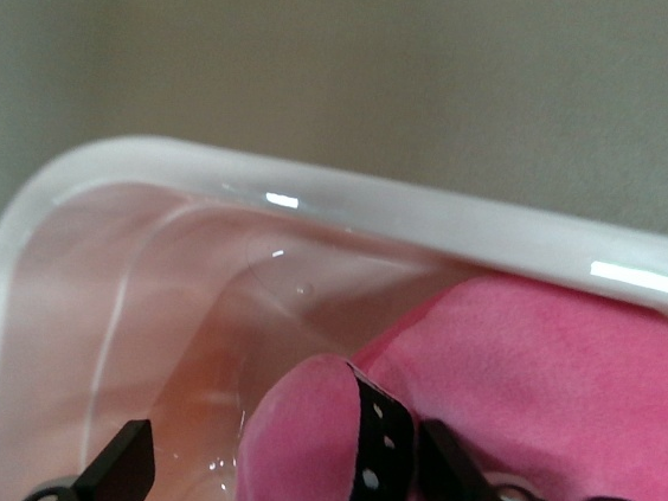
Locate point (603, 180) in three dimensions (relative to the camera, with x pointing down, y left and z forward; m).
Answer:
(-0.033, -0.126, 0.219)

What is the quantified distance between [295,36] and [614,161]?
17.6 centimetres

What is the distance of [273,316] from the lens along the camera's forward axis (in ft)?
0.862

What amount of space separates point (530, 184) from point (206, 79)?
19.2 cm

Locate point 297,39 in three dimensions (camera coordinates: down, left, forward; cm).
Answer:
(-11.8, 2.0, 25.8)

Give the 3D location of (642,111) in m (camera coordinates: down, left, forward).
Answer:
(-0.063, -0.141, 0.214)

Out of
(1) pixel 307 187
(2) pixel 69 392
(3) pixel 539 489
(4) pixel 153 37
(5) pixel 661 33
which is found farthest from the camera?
(4) pixel 153 37

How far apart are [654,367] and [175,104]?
271 mm

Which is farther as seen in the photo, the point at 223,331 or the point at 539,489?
the point at 223,331

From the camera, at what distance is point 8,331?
5.53 inches

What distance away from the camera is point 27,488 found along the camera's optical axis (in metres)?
0.161

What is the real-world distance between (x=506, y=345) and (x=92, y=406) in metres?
0.161

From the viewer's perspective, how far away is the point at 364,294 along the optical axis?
250 millimetres

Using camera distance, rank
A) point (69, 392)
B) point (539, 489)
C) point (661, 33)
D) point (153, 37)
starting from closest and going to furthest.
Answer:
point (539, 489) < point (69, 392) < point (661, 33) < point (153, 37)

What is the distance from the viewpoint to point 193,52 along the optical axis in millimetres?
277

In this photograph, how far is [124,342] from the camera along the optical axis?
19.1cm

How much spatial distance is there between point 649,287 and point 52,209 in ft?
0.561

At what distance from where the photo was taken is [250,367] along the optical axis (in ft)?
0.870

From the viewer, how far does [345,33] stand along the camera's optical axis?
250 millimetres

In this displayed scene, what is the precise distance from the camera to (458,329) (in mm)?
145

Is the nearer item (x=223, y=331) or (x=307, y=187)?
(x=307, y=187)

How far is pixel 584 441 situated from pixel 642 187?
13.8 centimetres

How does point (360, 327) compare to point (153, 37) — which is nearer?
point (360, 327)
